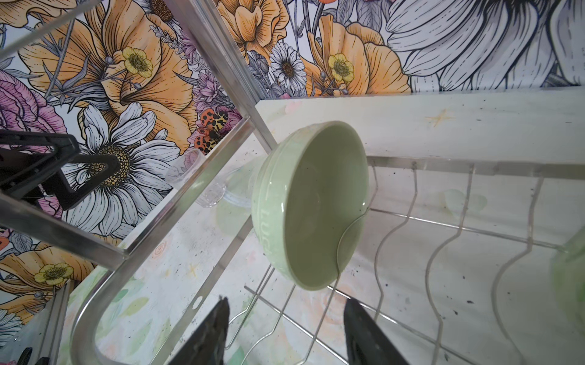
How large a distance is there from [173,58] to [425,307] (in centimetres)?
71.2

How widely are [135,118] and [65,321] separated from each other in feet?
1.495

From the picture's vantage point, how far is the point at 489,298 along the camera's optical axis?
15.7cm

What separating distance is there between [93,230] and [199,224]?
369 millimetres

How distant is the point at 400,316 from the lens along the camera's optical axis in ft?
0.576

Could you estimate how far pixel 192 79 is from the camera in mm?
593

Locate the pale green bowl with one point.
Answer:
[316,205]

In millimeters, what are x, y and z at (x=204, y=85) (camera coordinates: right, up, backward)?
(-248, 304, -619)

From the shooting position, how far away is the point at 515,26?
239 millimetres

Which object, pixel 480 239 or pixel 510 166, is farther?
pixel 510 166

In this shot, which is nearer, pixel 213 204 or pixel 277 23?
pixel 213 204

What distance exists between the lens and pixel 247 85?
26.72 inches

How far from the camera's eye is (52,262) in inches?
20.16

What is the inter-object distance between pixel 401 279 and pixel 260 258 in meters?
0.171

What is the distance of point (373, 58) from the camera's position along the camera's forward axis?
0.373 m

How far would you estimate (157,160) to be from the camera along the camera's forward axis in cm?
59.3

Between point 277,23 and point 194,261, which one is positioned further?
point 277,23

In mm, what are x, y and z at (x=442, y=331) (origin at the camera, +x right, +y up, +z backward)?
(121, -100, -159)
